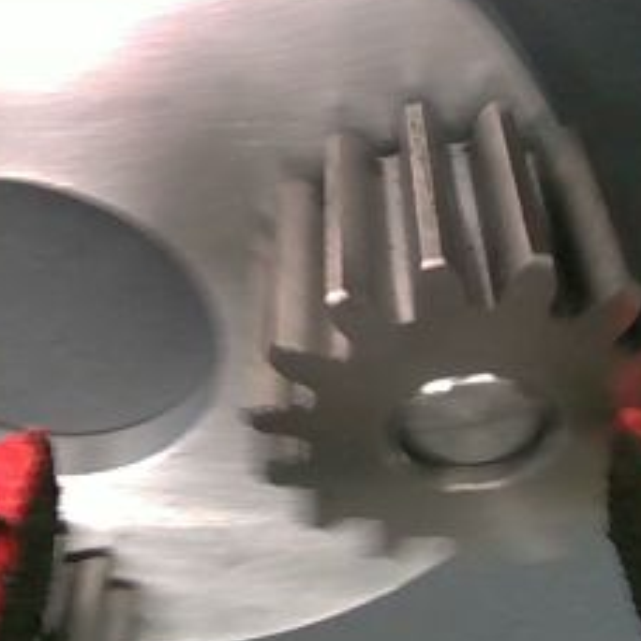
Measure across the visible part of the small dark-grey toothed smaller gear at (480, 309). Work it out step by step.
Actual span ≈ 4.6 cm
Opposite edges: (454, 537), (504, 107)
Span in the image = √((504 − 454)² + (537 − 107)²) = 433 px
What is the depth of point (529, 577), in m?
0.169
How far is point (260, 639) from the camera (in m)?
0.183
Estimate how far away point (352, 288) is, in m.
0.096
